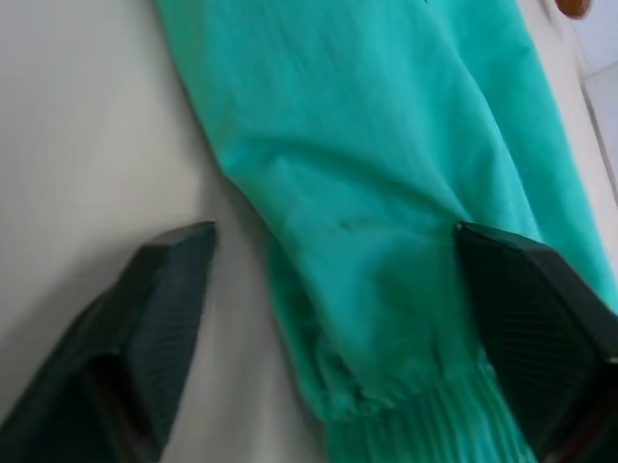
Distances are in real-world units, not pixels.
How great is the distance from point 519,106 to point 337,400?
147mm

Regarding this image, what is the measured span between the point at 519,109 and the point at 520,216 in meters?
0.073

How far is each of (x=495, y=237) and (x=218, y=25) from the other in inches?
3.15

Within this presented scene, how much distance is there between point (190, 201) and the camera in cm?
9.4

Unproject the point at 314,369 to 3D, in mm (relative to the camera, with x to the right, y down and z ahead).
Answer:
(1, 32, 91)

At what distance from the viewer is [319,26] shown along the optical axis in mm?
94

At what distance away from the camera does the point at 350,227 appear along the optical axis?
9.4cm

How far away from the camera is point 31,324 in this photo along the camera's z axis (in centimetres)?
6.9

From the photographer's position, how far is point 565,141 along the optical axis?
160mm

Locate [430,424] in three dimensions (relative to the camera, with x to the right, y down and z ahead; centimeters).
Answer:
(2.7, 4.2, 8.5)

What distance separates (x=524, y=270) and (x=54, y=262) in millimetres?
87

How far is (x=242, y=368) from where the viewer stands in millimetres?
90

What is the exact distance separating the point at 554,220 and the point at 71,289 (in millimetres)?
161

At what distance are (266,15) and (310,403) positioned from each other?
0.093 metres

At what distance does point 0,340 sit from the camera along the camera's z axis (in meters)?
0.067

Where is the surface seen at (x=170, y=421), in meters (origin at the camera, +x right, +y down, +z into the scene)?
(-0.025, 0.034, 0.071)

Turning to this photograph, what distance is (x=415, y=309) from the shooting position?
0.091 m

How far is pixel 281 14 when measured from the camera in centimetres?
9.3
